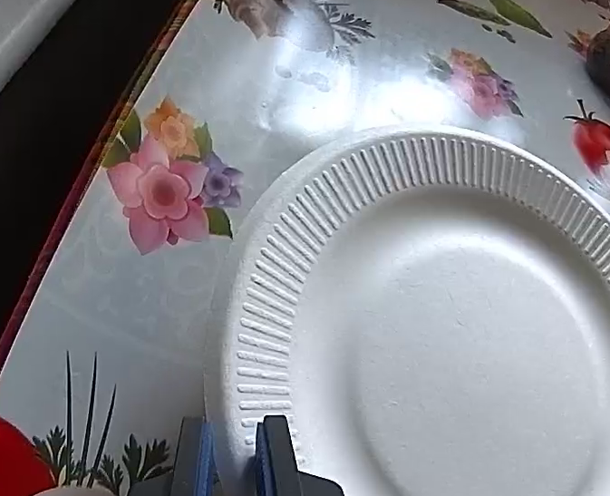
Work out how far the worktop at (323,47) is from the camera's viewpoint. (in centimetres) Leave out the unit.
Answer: 25.7
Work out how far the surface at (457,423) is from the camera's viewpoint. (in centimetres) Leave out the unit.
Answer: 15.4
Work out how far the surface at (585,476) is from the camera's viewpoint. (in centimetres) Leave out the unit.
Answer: 15.8
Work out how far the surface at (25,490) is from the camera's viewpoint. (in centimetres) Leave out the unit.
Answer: 12.3
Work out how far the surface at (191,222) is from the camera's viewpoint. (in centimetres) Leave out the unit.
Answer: 18.4
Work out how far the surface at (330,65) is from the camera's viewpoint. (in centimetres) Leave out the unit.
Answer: 25.2
